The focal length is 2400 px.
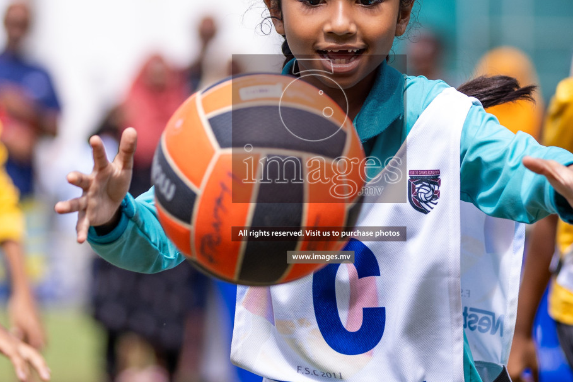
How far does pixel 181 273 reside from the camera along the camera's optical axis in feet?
52.4

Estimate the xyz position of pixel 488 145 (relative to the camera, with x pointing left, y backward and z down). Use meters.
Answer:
(-0.48, -5.67, -0.11)

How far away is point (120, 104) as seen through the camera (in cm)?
1676

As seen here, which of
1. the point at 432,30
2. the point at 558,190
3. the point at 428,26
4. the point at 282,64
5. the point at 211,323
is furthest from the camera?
the point at 428,26

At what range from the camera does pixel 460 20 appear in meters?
41.9

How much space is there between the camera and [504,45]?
138 ft

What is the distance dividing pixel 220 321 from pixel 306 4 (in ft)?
35.5

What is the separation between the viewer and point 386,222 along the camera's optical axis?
5.77 m

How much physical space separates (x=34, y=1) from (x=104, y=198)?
1393 inches

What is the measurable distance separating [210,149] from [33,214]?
14.9m

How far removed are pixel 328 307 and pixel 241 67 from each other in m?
1.55

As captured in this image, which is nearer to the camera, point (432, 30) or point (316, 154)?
point (316, 154)

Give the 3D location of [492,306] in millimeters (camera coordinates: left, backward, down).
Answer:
(-534, -6205, 298)

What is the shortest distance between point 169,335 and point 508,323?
958 centimetres

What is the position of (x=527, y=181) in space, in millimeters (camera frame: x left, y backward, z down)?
(-544, -5400, -22)

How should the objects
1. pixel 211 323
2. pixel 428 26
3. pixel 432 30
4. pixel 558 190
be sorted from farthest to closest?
pixel 428 26
pixel 432 30
pixel 211 323
pixel 558 190

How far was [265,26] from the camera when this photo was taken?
6.43 meters

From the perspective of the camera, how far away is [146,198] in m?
6.11

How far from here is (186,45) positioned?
4040cm

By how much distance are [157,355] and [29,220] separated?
4642 mm

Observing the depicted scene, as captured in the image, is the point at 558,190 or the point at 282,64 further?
the point at 282,64

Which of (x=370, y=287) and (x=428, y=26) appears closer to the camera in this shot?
(x=370, y=287)

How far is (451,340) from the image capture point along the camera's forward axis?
5.88 m
